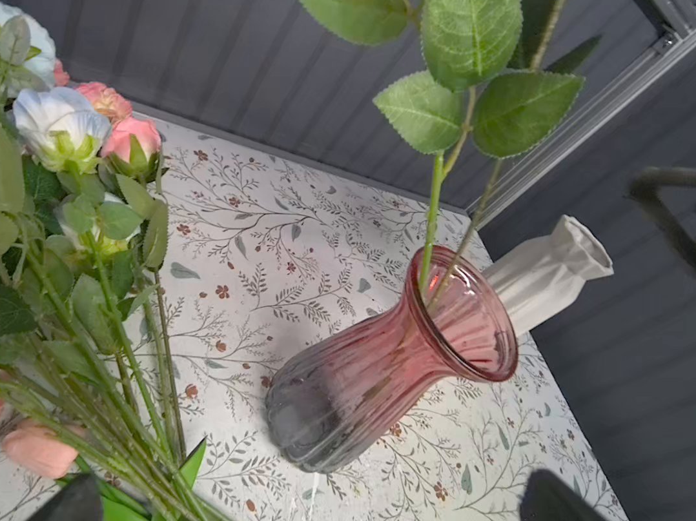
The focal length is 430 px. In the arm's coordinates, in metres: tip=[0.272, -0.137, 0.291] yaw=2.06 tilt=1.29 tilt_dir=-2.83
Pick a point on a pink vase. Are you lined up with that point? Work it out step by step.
Pink vase: pixel (356, 380)
Where the gripper would land if lowered straight down: below the image
Error right in the image ≈ 0.137 m
Error up in the image ≈ 0.137 m
Image right, in the arm's axes = (cos(yaw), sin(yaw)) = (cos(2.06), sin(2.06)) = (-0.470, 0.883)
Image up, in the arm's axes = (-sin(yaw), cos(yaw)) = (-0.883, -0.470)
Move = error right · image right + error up · image up = 0.137 · (-0.470, 0.883) + 0.137 · (-0.883, -0.470) = (-0.185, 0.057) m
Goal = tip + move = (0.272, -0.137) + (-0.185, 0.057) = (0.087, -0.080) m
Length of the move = √((-0.185)² + 0.057²) = 0.194 m
Lined up (within 0.02 m)? 0.194 ≥ 0.02, so no
